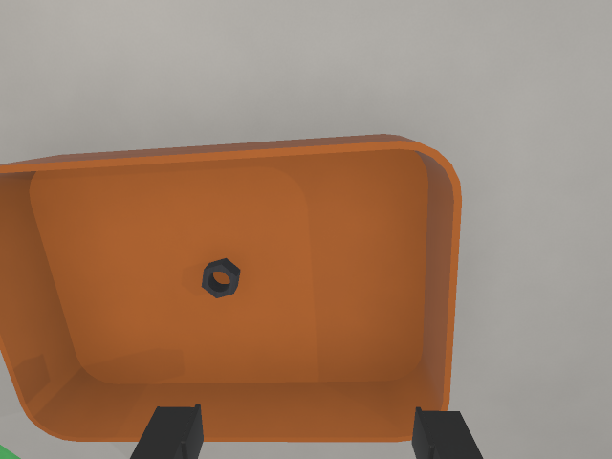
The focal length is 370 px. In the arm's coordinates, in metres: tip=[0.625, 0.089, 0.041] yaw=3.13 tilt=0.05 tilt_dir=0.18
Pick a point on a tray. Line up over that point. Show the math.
Tray: at (295, 313)
Spot straight below the gripper: (316, 305)
Error right in the image ≈ -0.010 m
Error up in the image ≈ -0.005 m
Image right, in the arm's axes = (cos(yaw), sin(yaw)) = (cos(3.13), sin(3.13)) = (-1.000, 0.012)
Image up, in the arm's axes = (-sin(yaw), cos(yaw)) = (-0.012, -1.000)
Move = error right × image right + error up × image up = -0.010 × (-1.000, 0.012) + (-0.005) × (-0.012, -1.000) = (0.010, 0.005) m
Goal = tip + move = (0.625, 0.089) + (0.010, 0.005) = (0.635, 0.094) m
Distance to move = √(0.010² + 0.005²) = 0.011 m
Lined up before moving (within 0.02 m)? 0.011 < 0.02, so yes
